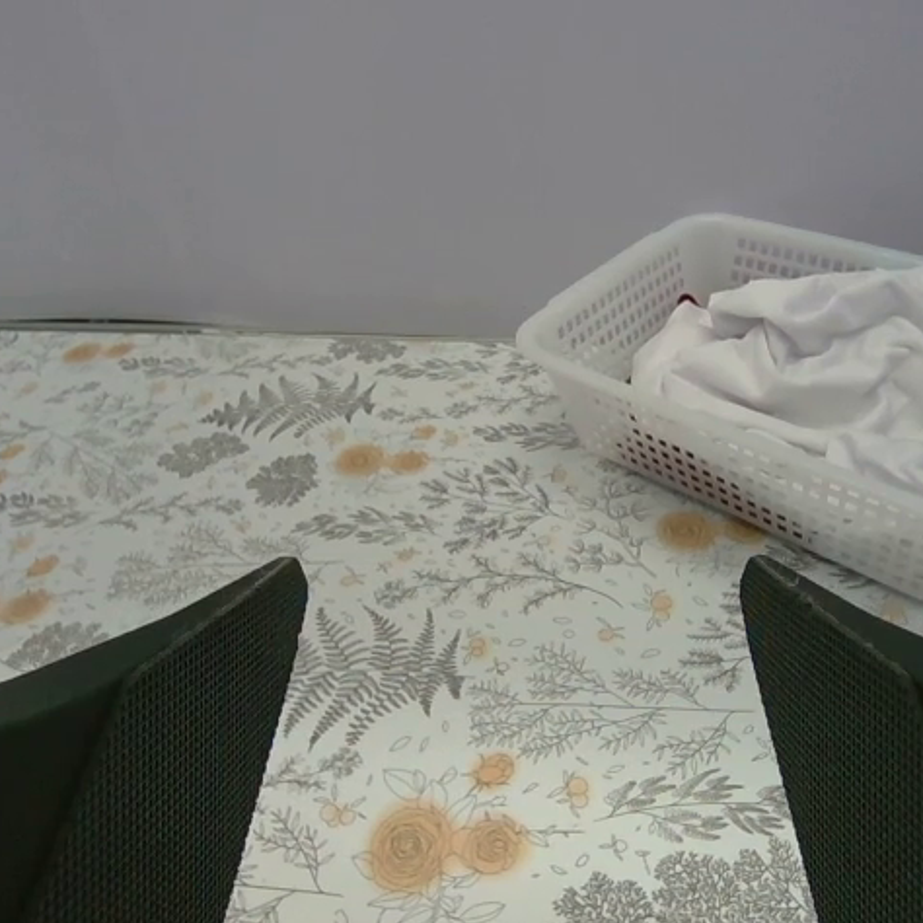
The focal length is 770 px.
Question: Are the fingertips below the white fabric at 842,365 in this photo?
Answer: yes

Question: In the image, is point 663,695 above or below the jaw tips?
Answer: below

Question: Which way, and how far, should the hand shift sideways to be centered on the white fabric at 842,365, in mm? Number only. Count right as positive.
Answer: 209

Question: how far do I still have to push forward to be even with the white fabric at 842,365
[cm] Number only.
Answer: 30.3

